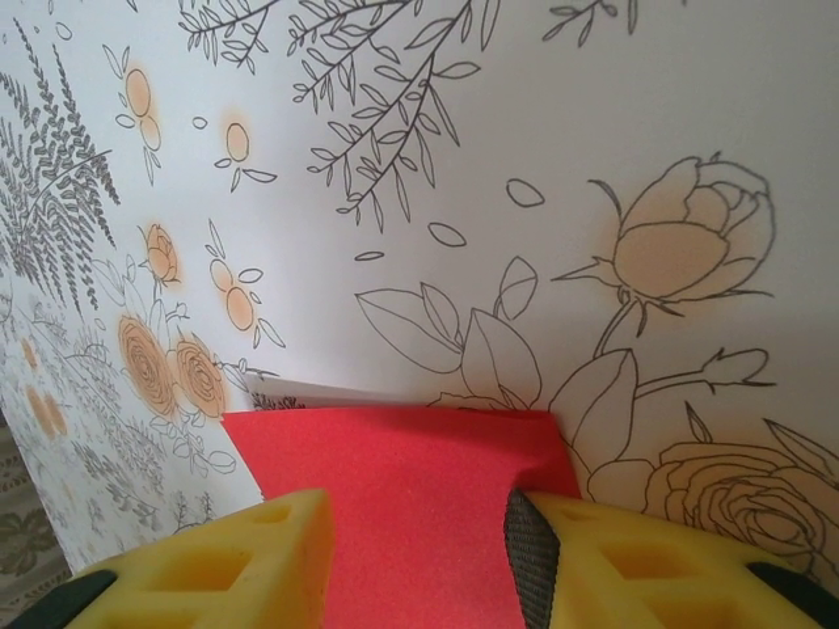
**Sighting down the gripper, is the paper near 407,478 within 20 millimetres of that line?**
Yes

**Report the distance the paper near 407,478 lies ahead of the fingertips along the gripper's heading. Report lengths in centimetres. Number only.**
1.4

